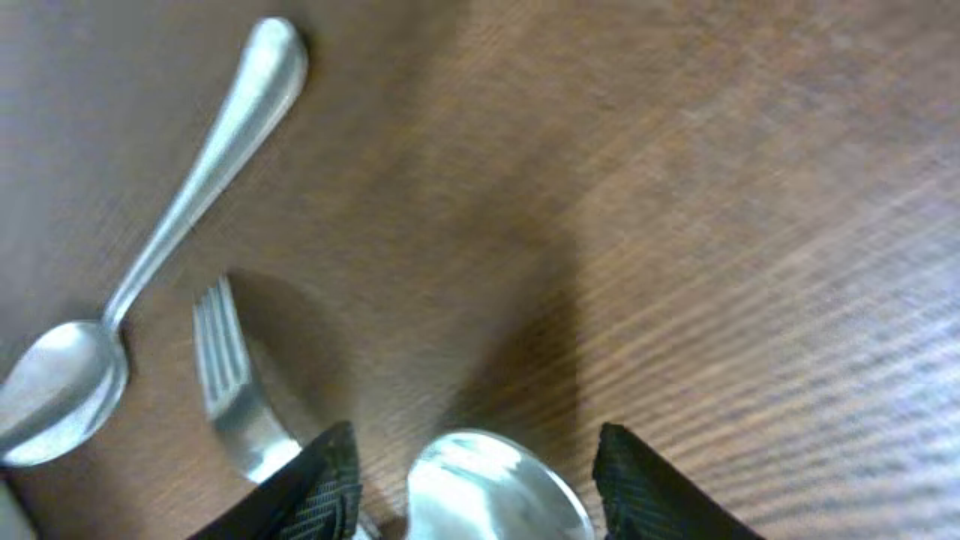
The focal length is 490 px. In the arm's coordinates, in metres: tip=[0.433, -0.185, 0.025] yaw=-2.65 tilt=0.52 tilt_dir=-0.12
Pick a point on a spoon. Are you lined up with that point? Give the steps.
Spoon: at (495, 497)
Where the gripper would land: (523, 395)
Gap right in the picture ≈ -0.006 m
Gap up in the picture ≈ -0.026 m
Picture right, in the arm's axes = (cos(yaw), sin(yaw)) = (cos(-2.65), sin(-2.65)) = (-0.882, -0.472)
Picture up, in the arm's axes = (-sin(yaw), cos(yaw)) = (0.472, -0.882)
Move = gap right × picture right + gap up × picture up = -0.006 × (-0.882, -0.472) + (-0.026) × (0.472, -0.882) = (-0.007, 0.026) m
Goal = tip + move = (0.433, -0.185) + (-0.007, 0.026) = (0.426, -0.159) m
Length of the move = √((-0.007)² + 0.026²) = 0.027 m
Lined up (within 0.02 m)? 0.027 ≥ 0.02, so no
